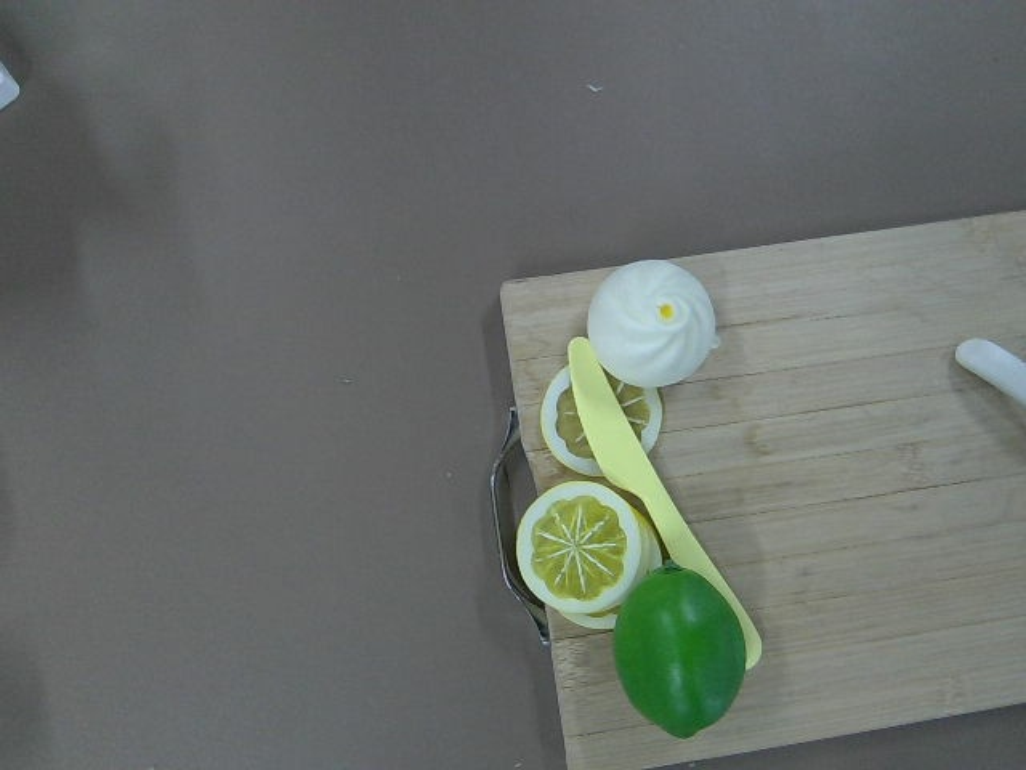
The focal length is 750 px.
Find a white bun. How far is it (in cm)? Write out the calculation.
Pixel: (651, 320)
Endpoints: (625, 264), (679, 381)
Span in pixels = √((679 − 625)² + (381 − 264)²) = 129 px
Real span ≈ 5.9 cm
Depth = focal length × real span / span in pixels = 750 × 5.9 / 129 = 34.3 cm
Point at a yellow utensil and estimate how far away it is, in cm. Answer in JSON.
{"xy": [642, 483], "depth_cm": 35.1}
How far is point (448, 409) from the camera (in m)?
0.37
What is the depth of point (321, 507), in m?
0.37
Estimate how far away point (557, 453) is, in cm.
35.6
